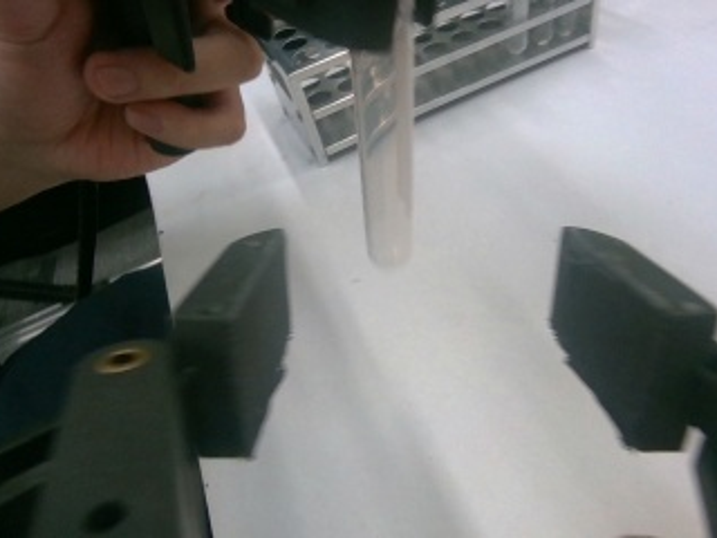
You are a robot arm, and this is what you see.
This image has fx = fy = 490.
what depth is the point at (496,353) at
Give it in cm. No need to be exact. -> 22 centimetres
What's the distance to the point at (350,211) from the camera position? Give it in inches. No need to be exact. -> 12 inches
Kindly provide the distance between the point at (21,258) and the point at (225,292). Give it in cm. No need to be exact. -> 157 centimetres
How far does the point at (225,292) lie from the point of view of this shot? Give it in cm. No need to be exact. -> 8 centimetres
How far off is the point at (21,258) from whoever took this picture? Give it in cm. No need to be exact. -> 137 centimetres
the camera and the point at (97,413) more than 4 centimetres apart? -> yes
